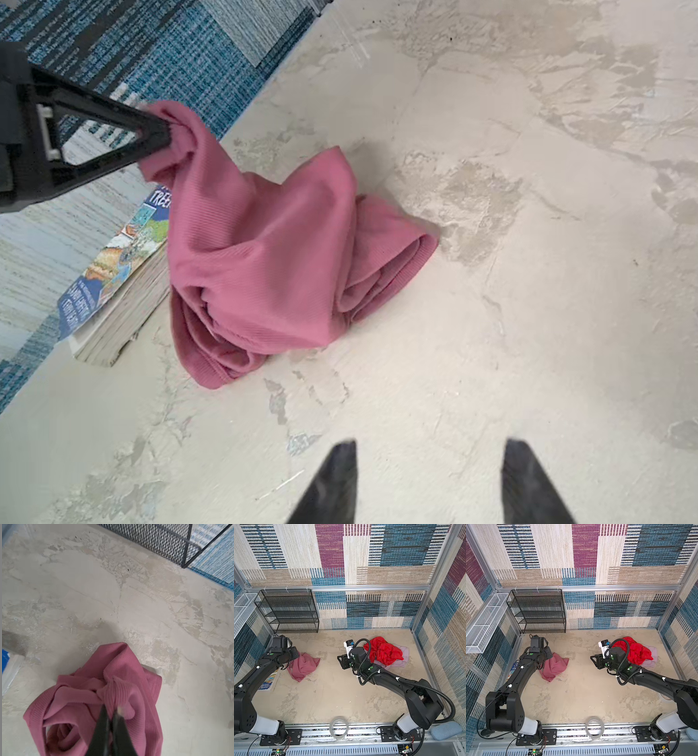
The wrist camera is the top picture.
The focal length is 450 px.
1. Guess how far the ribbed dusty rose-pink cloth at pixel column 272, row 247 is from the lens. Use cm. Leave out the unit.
31.2
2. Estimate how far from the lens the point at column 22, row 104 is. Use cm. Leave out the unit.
23.9
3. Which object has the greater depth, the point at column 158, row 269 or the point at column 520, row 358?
point at column 158, row 269
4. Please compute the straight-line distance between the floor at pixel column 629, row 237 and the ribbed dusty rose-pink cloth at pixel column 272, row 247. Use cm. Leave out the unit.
23.2
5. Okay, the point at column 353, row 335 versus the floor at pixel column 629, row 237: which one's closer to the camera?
floor at pixel column 629, row 237
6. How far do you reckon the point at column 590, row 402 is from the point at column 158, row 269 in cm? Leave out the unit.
41.0
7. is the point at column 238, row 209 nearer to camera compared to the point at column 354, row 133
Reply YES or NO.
YES
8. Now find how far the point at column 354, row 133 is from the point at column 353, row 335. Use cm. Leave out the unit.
21.1
